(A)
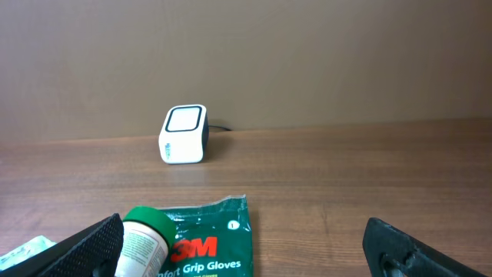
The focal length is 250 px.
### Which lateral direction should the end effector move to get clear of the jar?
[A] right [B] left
A

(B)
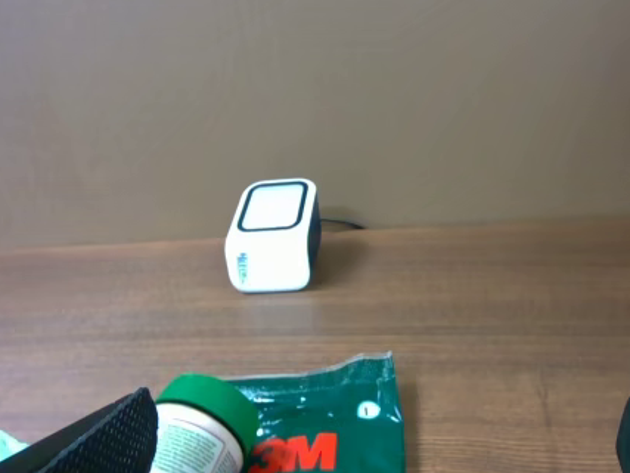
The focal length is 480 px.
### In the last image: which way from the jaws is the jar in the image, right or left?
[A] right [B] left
B

